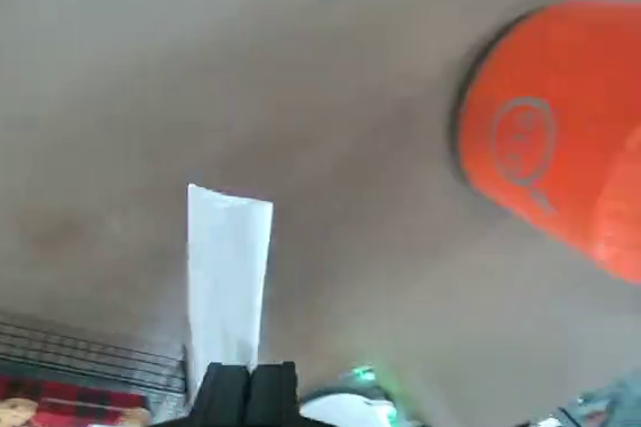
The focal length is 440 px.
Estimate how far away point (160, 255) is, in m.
0.407
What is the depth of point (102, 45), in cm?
31.1
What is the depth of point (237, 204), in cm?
14.9
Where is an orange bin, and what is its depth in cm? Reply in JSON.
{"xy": [548, 119], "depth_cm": 30.4}
